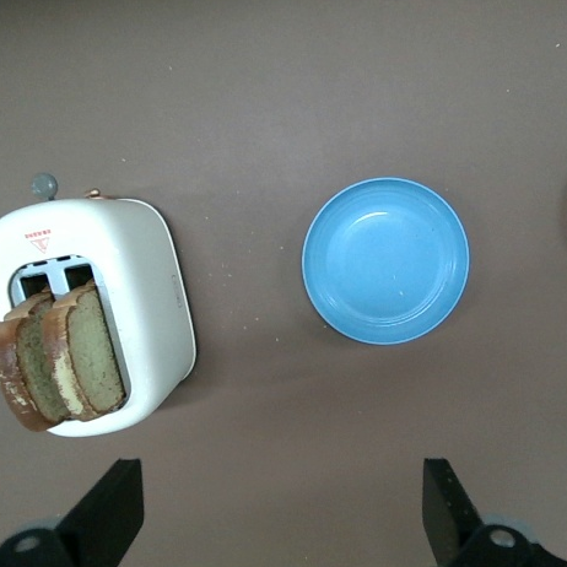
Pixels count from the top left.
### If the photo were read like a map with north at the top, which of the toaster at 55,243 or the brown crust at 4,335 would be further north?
the toaster

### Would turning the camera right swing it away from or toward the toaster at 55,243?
away from

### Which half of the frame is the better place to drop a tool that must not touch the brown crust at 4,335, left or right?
right

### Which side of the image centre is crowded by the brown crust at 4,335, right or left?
left

